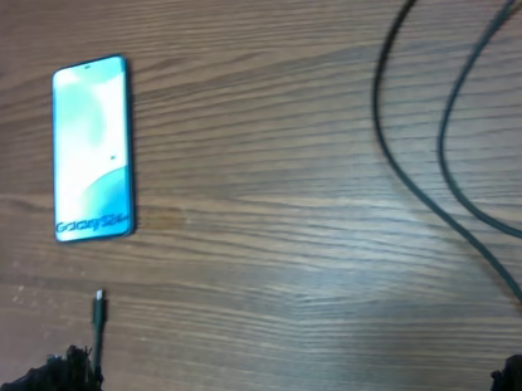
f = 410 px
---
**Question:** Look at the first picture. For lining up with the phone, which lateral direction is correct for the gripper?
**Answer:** left

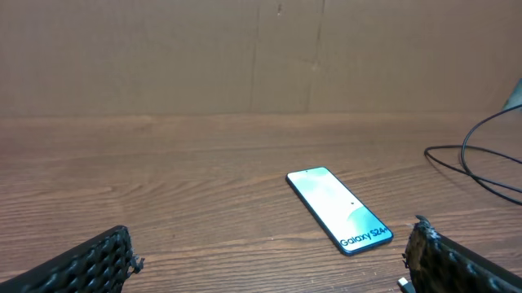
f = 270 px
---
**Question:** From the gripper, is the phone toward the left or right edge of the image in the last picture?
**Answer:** right

